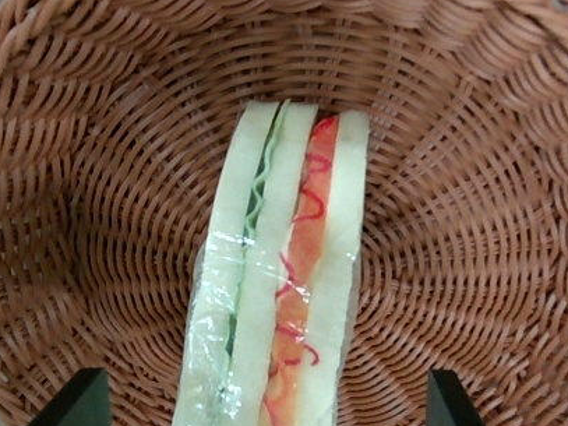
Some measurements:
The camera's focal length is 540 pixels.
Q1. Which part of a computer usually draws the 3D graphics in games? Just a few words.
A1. The graphics card (GPU)

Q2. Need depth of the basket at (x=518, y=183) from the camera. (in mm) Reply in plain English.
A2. Close to 217 millimetres.

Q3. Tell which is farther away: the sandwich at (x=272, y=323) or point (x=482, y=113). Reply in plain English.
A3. Point (x=482, y=113), it's more distant.

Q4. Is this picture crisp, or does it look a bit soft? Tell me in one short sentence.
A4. It looks a bit soft and grainy, though everything is still easy to make out.

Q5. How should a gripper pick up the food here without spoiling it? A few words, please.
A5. Gently, without squashing it

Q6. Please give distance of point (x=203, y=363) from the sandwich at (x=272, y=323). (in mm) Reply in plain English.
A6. Looks like 24 millimetres.

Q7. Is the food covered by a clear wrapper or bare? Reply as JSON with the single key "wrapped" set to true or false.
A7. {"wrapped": true}

